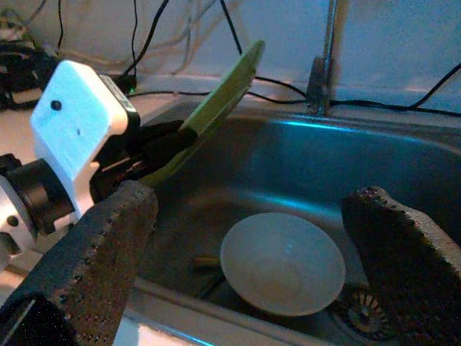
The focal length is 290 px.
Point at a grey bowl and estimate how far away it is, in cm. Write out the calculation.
Pixel: (282, 264)
Edge pixels: (221, 244), (343, 284)
Apparent size = √((343 − 221)² + (284 − 244)²) = 128 px
Real size ≈ 16.7 cm
Depth = focal length × real size / apparent size = 290 × 16.7 / 128 = 37.8 cm
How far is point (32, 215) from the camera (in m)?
0.165
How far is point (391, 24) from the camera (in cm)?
44.3
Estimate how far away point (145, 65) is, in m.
0.640
